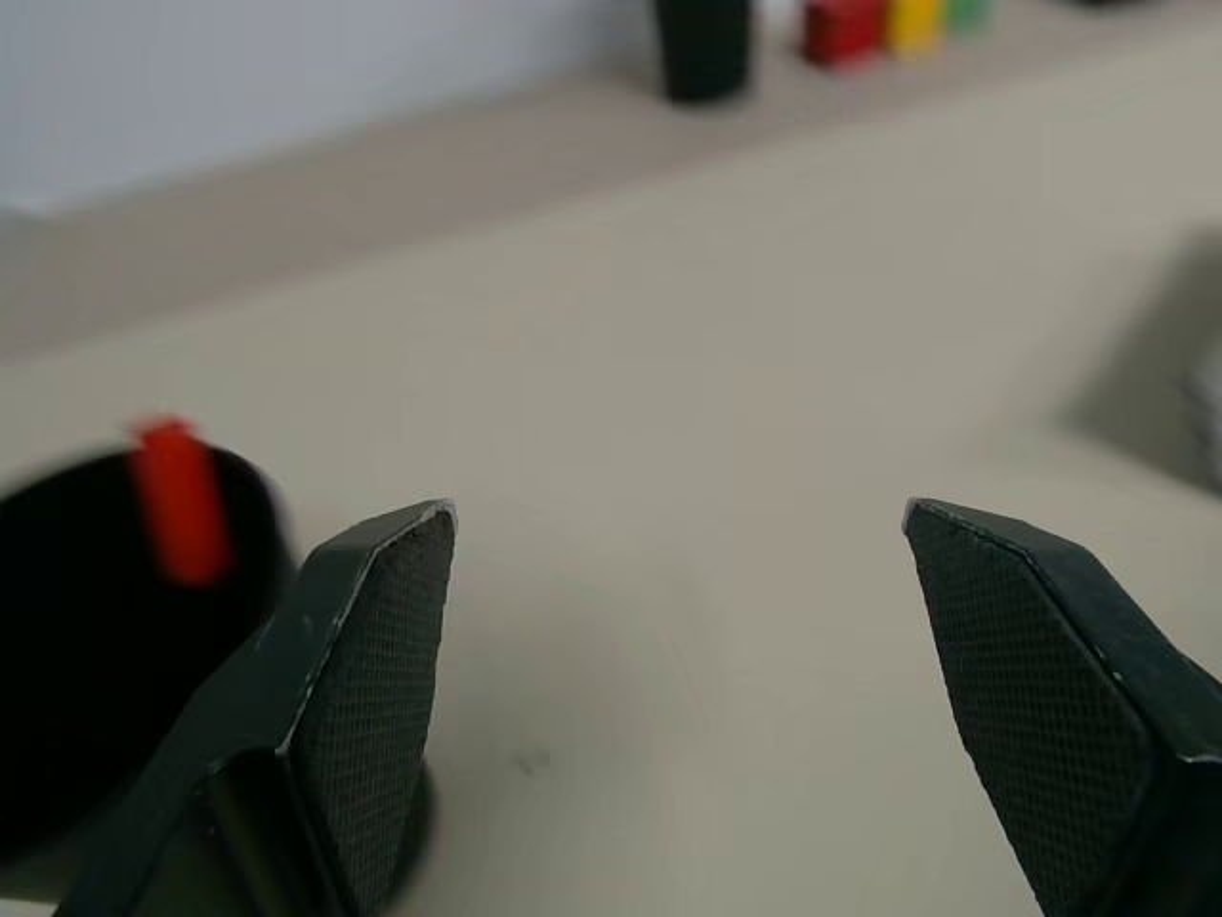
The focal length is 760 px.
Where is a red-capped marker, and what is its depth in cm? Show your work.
Location: (182, 503)
Edges: (163, 418), (198, 584)
Size in the image = sqrt((198 - 163)^2 + (584 - 418)^2) = 170 px
Real size: about 3.2 cm
Depth = focal length * real size / size in the image = 760 * 3.2 / 170 = 14.3 cm
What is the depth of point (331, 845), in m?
0.062
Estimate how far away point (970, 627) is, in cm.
8.6
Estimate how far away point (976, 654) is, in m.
0.084
